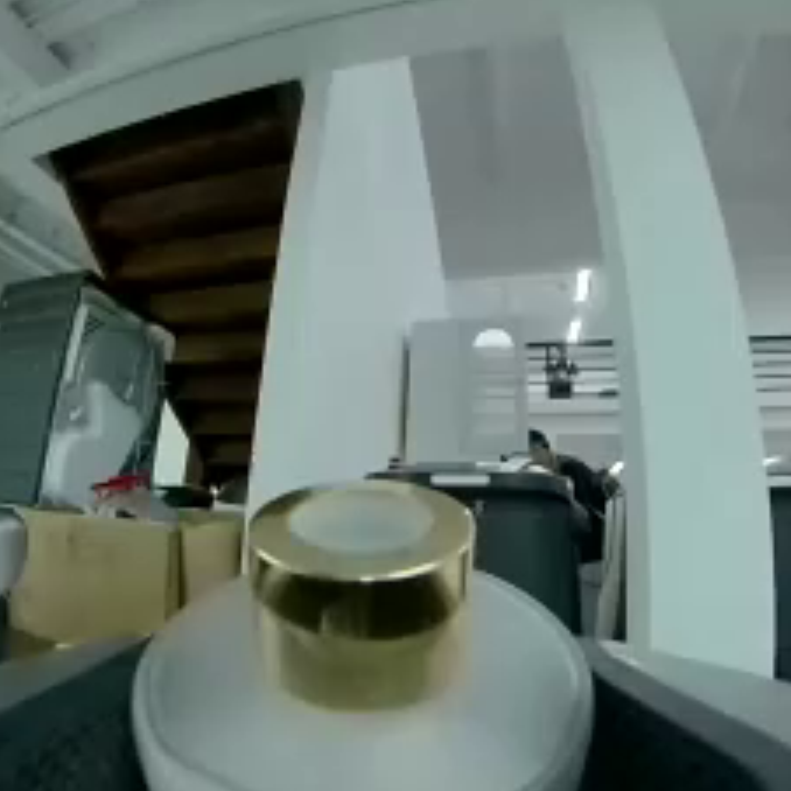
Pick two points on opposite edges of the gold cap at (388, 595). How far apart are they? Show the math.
True size ≈ 2.5 cm
Endpoints: (253, 595), (463, 595)
Apparent size = 463 − 253 = 210 px
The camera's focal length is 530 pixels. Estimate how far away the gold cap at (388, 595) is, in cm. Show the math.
Depth = focal length × true size ÷ apparent size = 530 × 2.5 ÷ 210 = 6.3 cm
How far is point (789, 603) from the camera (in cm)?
104.5
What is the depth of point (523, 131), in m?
4.89
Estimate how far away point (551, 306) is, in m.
6.00
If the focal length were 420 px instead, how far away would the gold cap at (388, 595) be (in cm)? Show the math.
Depth = focal length × true size ÷ apparent size = 420 × 2.5 ÷ 210 = 5.0 cm
